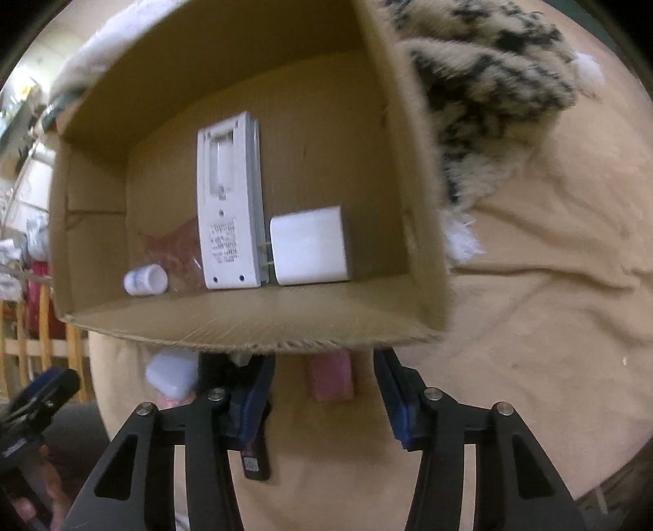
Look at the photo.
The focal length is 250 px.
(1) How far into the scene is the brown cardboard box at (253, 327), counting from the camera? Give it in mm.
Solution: Approx. 84 mm.
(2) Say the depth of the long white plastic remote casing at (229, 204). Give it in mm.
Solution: Approx. 149 mm.
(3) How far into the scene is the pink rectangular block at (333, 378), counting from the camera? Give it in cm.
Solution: Approx. 14.0 cm.
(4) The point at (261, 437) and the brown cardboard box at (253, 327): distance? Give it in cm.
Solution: Approx. 11.2 cm.
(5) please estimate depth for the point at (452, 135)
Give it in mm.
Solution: Approx. 125 mm.
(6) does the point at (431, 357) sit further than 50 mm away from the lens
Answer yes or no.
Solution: Yes.
